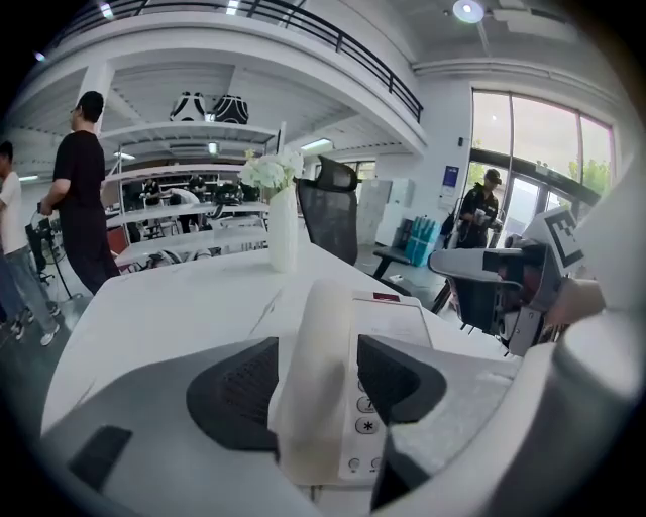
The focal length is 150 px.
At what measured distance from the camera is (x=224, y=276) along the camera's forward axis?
0.32 m

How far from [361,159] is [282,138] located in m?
3.40

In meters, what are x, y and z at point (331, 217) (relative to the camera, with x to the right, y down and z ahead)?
(0.059, -0.230, 0.810)

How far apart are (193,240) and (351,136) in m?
3.96

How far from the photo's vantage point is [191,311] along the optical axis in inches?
8.37

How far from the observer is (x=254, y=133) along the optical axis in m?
1.27

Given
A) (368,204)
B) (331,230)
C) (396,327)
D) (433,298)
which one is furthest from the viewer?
(368,204)

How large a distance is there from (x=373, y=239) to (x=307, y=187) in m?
3.49

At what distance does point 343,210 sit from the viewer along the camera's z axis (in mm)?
885

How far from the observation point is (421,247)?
235.2cm

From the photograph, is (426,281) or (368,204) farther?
(368,204)

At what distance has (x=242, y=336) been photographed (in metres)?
0.19

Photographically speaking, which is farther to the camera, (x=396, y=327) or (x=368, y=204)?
(x=368, y=204)

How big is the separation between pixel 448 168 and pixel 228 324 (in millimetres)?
3997

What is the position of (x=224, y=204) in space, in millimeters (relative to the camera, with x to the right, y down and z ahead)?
(-967, -559, 1338)

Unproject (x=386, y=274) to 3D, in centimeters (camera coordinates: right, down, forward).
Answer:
(97.3, 21.3, 216.6)

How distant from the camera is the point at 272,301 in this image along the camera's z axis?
272 millimetres

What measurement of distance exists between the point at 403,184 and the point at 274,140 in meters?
3.63

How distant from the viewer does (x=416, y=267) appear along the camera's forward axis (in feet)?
8.22

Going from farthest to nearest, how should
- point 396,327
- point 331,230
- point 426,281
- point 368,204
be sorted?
point 368,204 → point 426,281 → point 331,230 → point 396,327

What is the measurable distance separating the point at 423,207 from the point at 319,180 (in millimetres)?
3325

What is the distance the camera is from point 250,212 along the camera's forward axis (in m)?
2.20

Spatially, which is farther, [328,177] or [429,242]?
[429,242]
